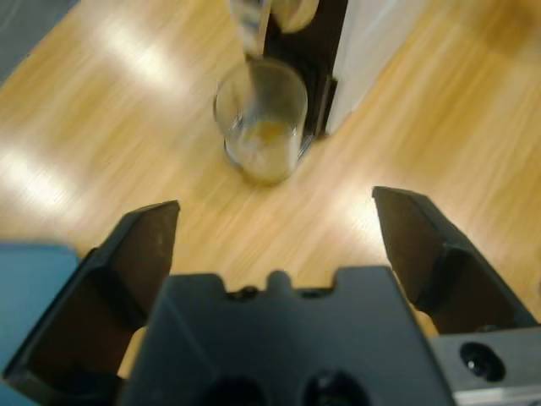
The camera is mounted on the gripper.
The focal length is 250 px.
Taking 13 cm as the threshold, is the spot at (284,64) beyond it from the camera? yep
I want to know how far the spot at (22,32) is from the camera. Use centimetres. 124.1 cm
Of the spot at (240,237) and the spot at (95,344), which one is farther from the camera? the spot at (240,237)
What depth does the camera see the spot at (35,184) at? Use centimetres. 30.2 cm
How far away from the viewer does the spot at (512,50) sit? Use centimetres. 31.0 cm
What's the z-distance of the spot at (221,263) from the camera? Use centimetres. 27.7 cm
